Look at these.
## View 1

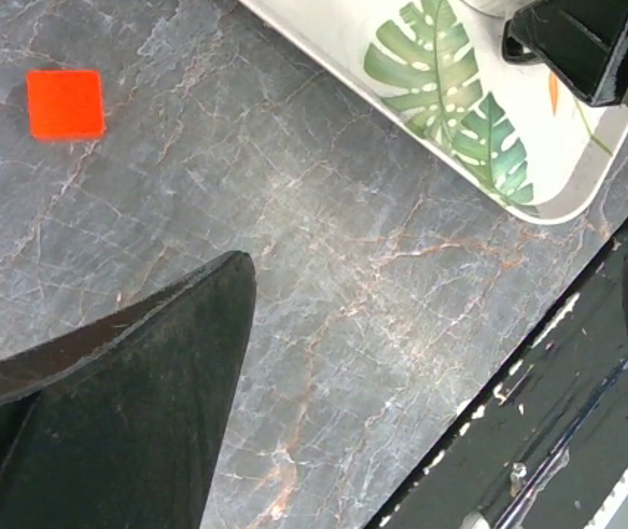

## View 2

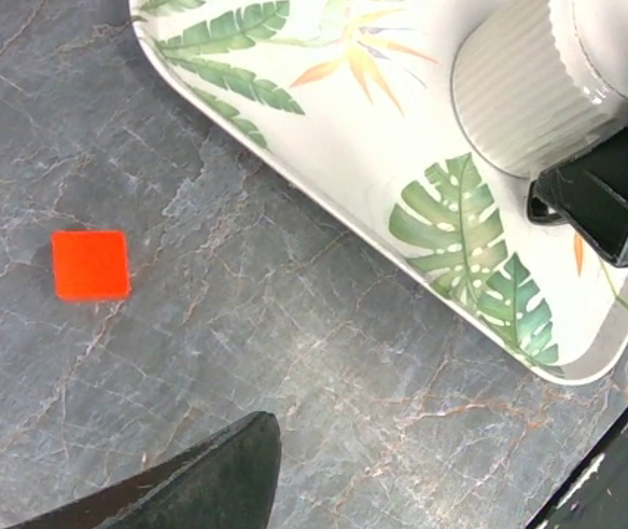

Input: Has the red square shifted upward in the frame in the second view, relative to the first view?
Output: No
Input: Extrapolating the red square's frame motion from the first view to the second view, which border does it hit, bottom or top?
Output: Bottom
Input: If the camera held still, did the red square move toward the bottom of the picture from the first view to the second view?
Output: Yes
